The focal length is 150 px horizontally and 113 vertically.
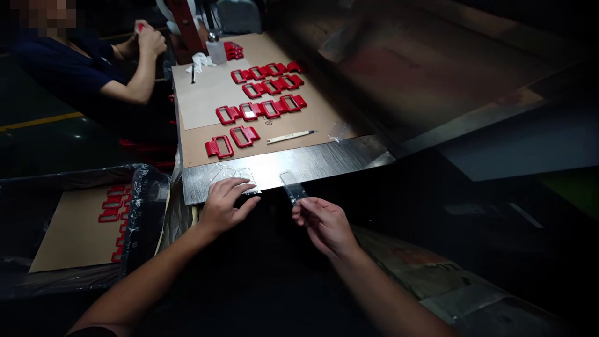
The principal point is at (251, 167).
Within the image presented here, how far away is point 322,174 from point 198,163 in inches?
12.80

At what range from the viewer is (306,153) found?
39.6 centimetres

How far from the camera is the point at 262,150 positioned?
40.7 centimetres

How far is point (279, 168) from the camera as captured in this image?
380 mm

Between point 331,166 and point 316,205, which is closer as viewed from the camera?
point 316,205

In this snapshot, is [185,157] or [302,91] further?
[302,91]

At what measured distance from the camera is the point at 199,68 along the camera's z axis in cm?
58.6

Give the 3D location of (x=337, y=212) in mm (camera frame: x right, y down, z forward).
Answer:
(155, 108, 265)

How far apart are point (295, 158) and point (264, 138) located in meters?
0.115

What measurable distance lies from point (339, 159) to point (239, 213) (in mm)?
307

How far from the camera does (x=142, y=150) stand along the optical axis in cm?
96.9

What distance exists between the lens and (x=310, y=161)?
0.383 metres

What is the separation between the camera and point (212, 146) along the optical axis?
407 mm

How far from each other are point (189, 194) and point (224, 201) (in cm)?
15.5

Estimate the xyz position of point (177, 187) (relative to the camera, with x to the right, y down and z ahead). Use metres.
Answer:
(-0.224, 0.081, 0.447)

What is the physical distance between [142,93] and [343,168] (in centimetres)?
71.4

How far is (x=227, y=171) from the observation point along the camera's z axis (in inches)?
15.19

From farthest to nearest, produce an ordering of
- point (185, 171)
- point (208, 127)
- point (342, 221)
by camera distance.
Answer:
point (208, 127) > point (185, 171) > point (342, 221)

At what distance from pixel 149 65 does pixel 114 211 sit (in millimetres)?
845

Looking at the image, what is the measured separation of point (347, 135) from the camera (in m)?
0.405

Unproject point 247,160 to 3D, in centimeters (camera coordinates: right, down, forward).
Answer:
(-0.8, -2.2, 39.8)

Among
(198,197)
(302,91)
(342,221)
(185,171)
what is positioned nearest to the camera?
(342,221)

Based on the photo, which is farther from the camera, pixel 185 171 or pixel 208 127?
pixel 208 127
